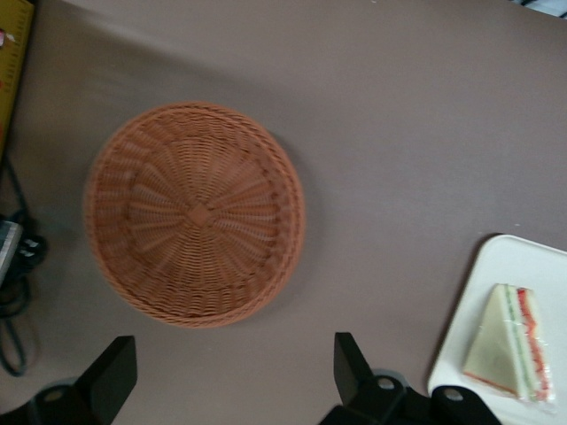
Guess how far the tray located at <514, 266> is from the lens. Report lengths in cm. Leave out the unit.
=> 47.3
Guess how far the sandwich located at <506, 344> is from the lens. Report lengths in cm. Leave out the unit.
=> 45.9
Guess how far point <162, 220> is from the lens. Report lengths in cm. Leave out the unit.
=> 49.1
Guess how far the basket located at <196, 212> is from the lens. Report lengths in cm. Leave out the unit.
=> 48.3
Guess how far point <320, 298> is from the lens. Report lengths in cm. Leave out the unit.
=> 49.7
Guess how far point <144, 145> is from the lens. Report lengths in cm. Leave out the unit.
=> 46.5
